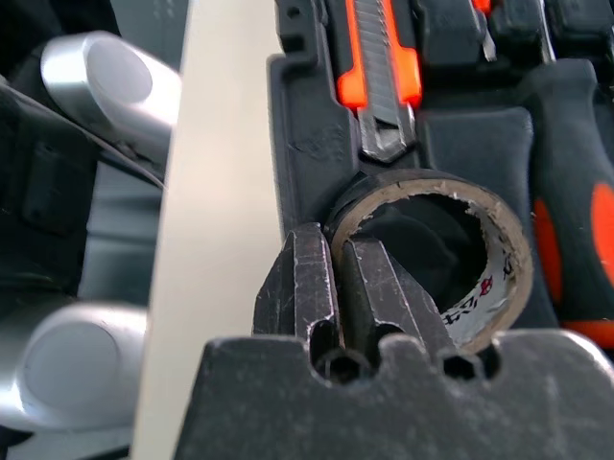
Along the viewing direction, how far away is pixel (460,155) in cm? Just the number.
12.1

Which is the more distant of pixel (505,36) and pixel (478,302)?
pixel (505,36)

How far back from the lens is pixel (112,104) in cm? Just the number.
32.0

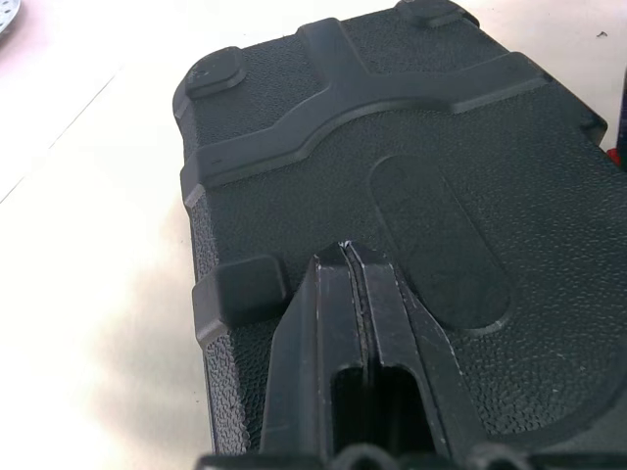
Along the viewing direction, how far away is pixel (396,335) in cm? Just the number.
6.2

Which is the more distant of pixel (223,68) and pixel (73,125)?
pixel (73,125)

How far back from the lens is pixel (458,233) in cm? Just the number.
10.2

